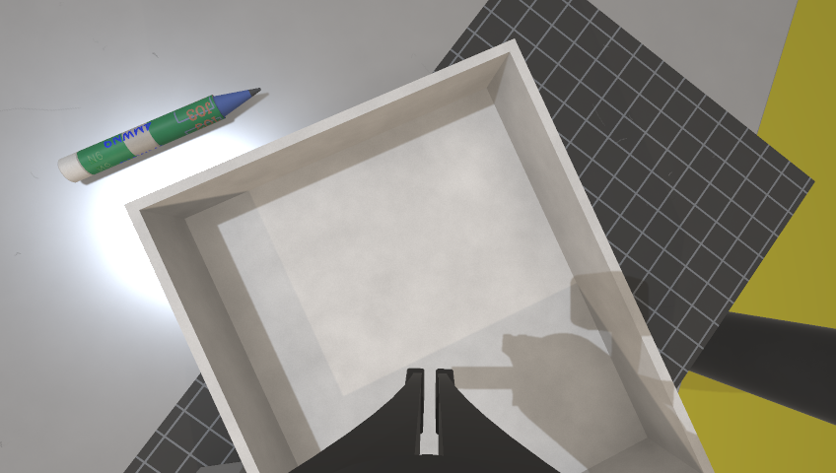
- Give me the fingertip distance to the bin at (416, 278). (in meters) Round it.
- Distance is 0.18 m.
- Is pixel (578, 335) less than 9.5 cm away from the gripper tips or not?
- nope
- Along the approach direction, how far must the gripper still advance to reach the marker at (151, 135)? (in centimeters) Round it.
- Approximately 16 cm.
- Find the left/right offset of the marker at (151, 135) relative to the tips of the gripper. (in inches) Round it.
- Estimate: 7 in to the left.
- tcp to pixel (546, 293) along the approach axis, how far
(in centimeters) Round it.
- Estimated 19 cm.
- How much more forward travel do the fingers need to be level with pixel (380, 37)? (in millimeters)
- Roughly 209 mm ahead of the tips.
